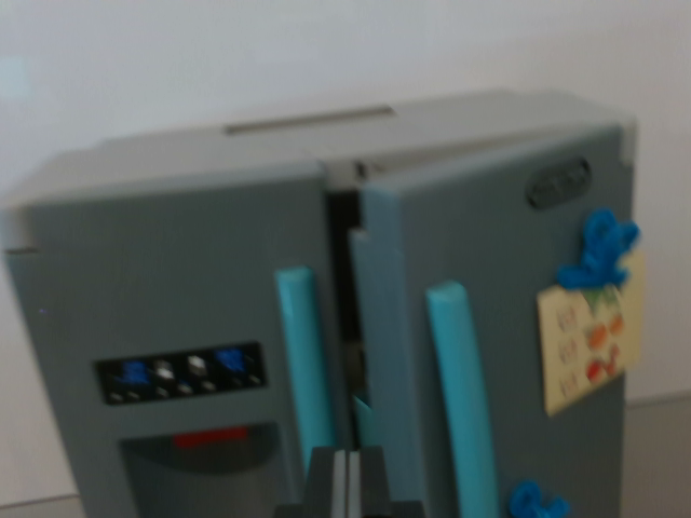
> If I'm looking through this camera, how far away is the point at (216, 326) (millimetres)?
roughly 339 millimetres
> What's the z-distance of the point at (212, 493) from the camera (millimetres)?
roughly 417 millimetres
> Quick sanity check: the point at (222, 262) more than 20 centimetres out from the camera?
yes
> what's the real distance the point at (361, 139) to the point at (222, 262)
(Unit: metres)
roughly 0.120 metres
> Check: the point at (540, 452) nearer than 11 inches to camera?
no
